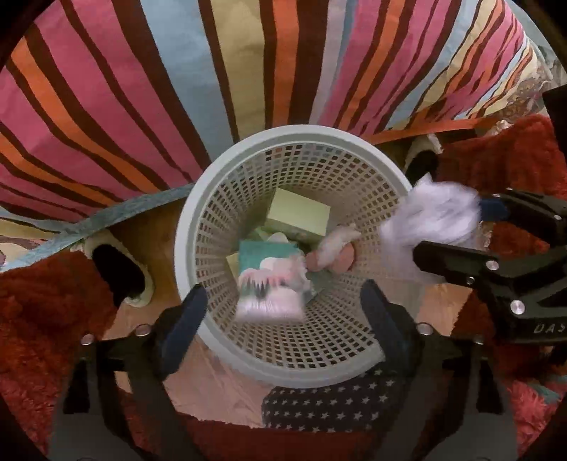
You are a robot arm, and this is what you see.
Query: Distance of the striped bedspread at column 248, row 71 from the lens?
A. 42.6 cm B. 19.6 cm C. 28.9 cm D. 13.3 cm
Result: D
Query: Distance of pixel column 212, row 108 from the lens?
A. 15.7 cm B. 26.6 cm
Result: A
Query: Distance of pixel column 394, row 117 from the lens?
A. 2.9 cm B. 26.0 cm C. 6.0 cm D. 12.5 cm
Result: B
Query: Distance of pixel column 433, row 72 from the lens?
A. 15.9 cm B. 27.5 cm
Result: A
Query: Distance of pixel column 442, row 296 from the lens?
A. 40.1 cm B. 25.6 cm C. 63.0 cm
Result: A
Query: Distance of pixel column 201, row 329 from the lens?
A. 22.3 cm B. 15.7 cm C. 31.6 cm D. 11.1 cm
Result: B
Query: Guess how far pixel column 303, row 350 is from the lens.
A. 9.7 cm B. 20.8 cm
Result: B
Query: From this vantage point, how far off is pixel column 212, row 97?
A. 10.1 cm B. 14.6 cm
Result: B
